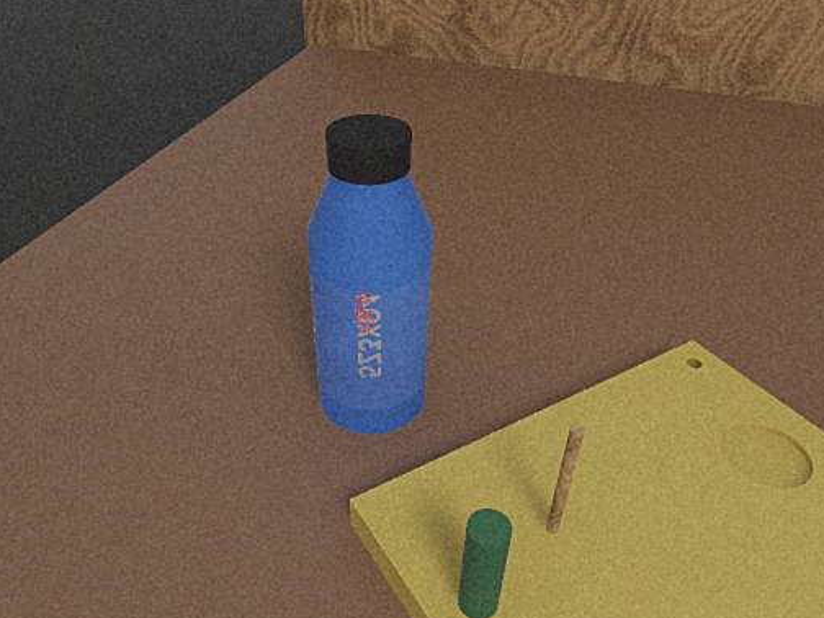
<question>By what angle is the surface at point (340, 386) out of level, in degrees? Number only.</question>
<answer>90</answer>
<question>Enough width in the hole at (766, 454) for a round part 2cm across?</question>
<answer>yes</answer>
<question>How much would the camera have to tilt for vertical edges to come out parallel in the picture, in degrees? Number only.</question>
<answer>37</answer>
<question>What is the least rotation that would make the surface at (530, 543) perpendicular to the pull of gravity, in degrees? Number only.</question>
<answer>0</answer>
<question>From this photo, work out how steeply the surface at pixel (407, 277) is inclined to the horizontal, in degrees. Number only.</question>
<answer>90</answer>
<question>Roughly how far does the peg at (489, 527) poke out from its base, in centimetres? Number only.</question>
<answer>4</answer>
